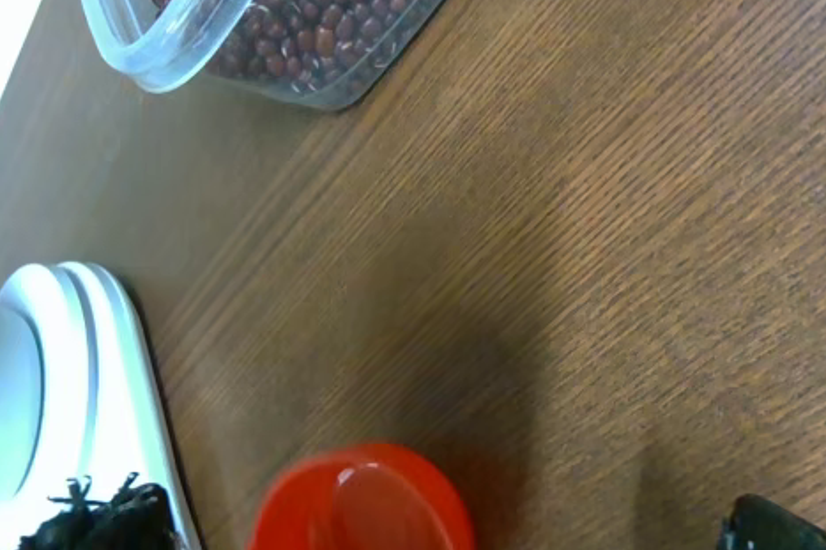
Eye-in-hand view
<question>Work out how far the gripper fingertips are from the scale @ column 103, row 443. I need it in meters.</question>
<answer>Approximately 0.221 m.</answer>
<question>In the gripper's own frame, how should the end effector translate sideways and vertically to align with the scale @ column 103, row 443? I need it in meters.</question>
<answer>Go 0.156 m left and 0.087 m down.</answer>
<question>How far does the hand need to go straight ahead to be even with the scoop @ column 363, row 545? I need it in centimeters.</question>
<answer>It's 3.9 cm.</answer>
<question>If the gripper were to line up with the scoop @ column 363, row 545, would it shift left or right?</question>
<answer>Should be left.</answer>
